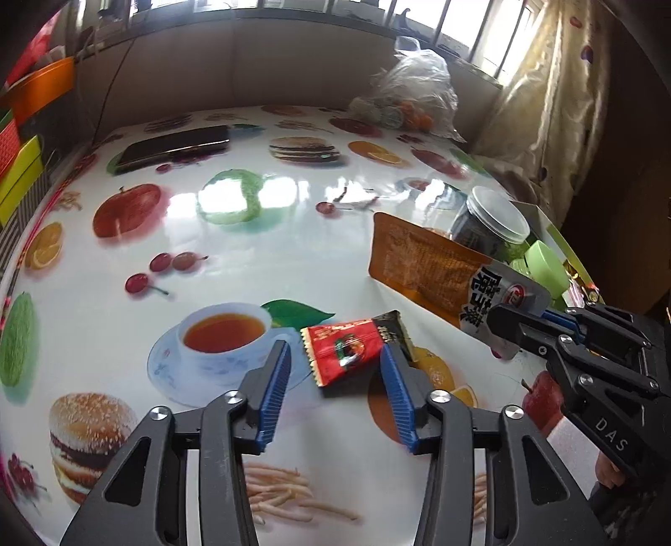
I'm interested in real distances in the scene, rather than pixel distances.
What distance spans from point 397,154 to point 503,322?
32.2cm

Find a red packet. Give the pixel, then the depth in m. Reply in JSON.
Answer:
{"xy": [347, 349], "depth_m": 0.143}

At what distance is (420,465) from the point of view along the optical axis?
0.118m

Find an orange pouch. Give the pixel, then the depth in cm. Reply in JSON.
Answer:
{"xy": [424, 259], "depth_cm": 15.2}

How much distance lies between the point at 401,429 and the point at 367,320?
0.279 ft

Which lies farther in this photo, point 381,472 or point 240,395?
point 381,472

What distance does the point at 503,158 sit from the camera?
61.0cm

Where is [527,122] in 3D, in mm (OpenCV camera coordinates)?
(607, -499, 514)

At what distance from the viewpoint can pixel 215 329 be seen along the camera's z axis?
145 mm

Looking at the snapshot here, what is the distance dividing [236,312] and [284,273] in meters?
0.045

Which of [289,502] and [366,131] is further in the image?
[366,131]

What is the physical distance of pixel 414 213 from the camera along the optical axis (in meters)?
0.259

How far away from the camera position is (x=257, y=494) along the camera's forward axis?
0.095m

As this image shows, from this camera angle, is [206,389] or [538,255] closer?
[206,389]

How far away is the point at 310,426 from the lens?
0.407 ft

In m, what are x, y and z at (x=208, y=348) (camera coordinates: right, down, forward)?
(-0.074, 0.039, 0.137)

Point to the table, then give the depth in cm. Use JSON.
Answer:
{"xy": [293, 236], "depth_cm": 20.4}

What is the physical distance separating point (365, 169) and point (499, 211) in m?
0.171

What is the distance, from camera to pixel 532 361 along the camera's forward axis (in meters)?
0.175

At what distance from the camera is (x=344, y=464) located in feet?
0.375
